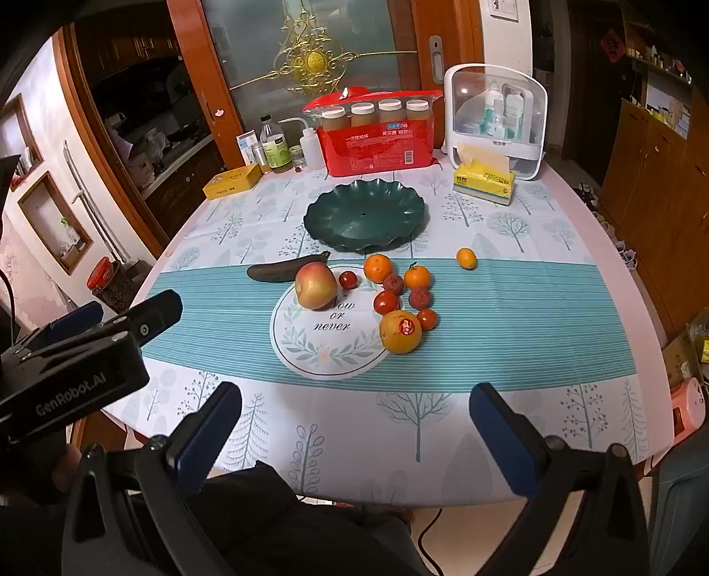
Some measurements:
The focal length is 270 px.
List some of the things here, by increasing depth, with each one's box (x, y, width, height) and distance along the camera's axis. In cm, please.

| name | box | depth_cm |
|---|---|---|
| red cherry tomato | [417, 308, 21, 23] | 34.6 |
| red apple | [295, 262, 43, 48] | 36.9 |
| red cherry tomato | [373, 291, 26, 24] | 36.9 |
| red cherry tomato | [339, 271, 19, 18] | 41.1 |
| clear plastic storage box | [444, 63, 104, 116] | 47.2 |
| yellow tissue pack | [453, 144, 62, 62] | 48.7 |
| green scalloped plate | [304, 179, 121, 74] | 52.7 |
| red plastic package | [304, 87, 139, 90] | 57.6 |
| yellow box | [203, 164, 58, 35] | 70.3 |

